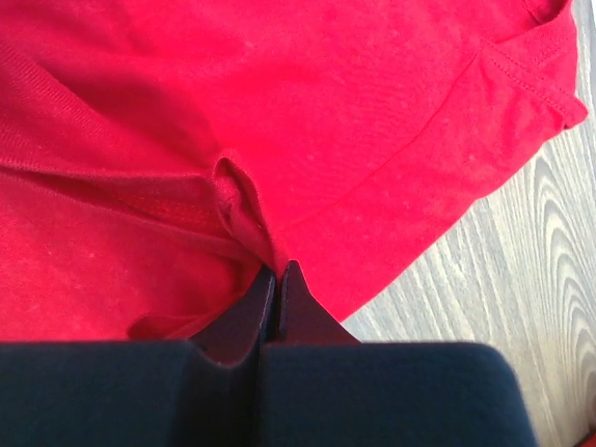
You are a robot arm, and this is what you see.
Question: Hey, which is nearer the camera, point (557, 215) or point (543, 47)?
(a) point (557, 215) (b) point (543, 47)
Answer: (b)

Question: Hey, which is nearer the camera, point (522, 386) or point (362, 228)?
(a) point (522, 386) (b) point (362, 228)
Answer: (b)

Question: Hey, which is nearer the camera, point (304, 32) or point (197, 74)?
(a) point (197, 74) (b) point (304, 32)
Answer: (a)

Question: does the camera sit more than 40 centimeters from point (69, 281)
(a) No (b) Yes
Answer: (a)

